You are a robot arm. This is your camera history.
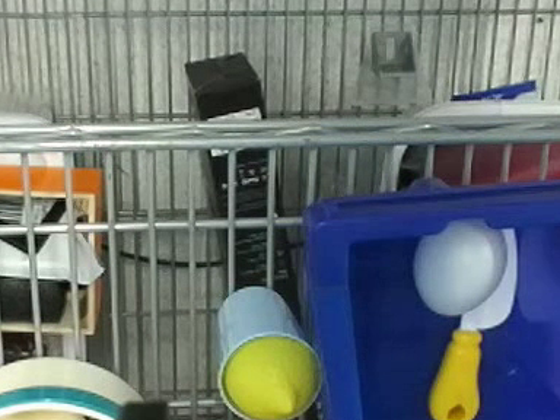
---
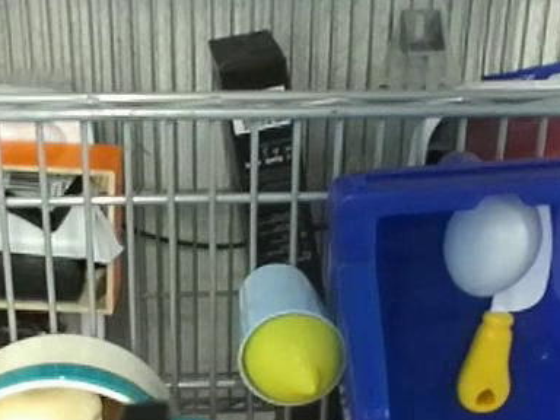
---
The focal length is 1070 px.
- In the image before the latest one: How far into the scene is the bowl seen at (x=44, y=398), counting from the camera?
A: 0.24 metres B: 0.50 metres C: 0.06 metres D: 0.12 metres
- B
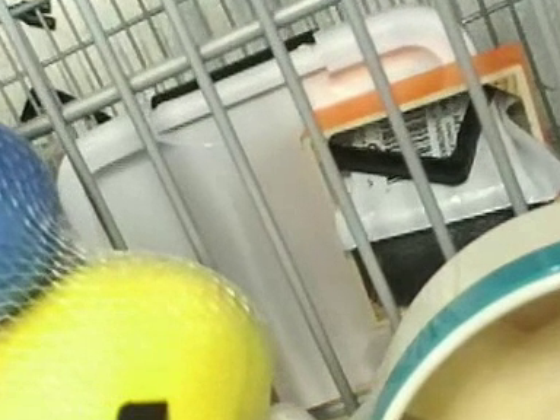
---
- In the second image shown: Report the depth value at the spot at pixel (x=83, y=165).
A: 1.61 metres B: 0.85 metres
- B
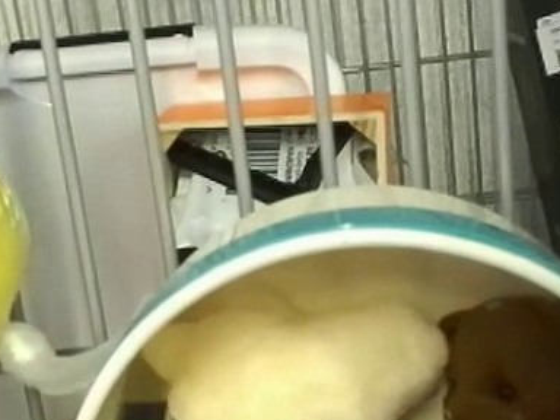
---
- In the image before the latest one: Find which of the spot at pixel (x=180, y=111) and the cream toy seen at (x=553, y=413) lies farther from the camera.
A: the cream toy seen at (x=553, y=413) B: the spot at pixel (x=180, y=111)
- B
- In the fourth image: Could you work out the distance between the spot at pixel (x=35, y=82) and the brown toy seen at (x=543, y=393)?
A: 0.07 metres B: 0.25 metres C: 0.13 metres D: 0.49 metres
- D
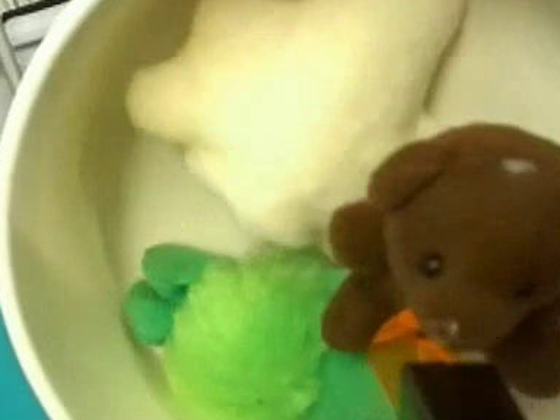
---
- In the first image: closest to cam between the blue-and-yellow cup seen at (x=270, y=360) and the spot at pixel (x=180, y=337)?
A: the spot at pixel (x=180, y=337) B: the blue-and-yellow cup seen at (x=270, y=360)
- B
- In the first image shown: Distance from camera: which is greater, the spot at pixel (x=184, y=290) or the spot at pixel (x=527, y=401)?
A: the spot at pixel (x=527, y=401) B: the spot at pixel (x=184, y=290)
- B
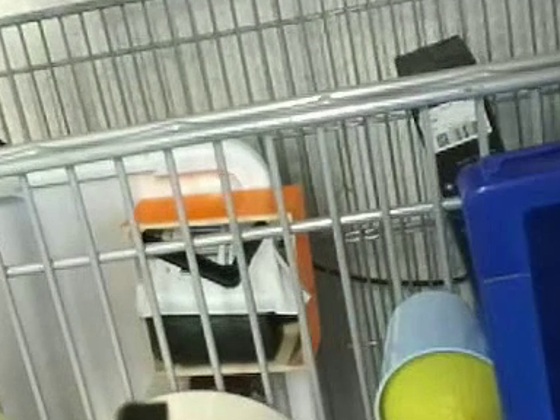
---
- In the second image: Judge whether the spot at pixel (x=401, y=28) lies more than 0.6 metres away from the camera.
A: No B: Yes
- B
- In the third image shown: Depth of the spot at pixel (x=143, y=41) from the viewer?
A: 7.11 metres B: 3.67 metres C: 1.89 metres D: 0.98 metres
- D
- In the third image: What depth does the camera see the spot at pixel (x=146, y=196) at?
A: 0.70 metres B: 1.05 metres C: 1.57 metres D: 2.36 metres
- A
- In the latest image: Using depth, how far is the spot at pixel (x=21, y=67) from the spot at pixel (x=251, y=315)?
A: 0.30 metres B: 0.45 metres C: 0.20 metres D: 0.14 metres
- B
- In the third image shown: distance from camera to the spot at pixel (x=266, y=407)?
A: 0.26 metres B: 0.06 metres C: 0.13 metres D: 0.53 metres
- A
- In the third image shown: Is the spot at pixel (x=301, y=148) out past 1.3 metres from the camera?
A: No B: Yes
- A
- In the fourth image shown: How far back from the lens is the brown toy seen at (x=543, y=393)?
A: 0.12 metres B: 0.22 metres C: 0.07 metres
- B
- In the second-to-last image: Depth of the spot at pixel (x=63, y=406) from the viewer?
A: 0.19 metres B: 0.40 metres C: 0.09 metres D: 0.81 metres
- A
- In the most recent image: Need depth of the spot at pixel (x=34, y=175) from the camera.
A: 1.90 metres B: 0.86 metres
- B
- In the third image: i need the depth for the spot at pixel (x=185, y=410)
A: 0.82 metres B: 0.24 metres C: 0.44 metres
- B
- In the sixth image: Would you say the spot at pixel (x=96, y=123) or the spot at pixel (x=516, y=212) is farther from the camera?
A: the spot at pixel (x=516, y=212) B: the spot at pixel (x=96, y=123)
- B
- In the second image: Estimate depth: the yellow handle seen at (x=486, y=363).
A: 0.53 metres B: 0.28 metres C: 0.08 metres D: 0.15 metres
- A
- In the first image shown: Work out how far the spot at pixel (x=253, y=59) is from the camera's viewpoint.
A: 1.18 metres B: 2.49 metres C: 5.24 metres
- A
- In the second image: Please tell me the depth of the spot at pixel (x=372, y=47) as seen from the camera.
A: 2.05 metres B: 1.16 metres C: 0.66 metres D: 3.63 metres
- B
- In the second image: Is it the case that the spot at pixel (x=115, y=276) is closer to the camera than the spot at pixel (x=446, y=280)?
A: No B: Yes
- A
